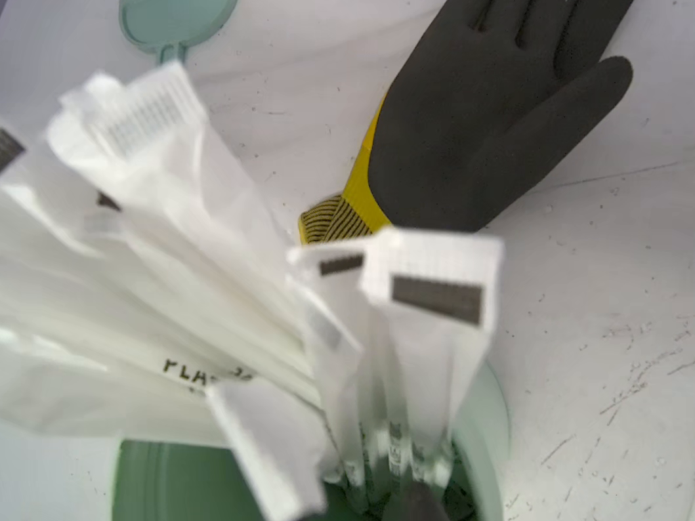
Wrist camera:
Operator: If this photo were mirrored side-to-side, on which side of centre would the black-and-yellow work glove be: right or left?
Robot: Left.
Operator: If someone wants to set a spoon beside the black-and-yellow work glove on the side opposite the gripper, which side, right or left, in the camera's view should they use?
Robot: Right.
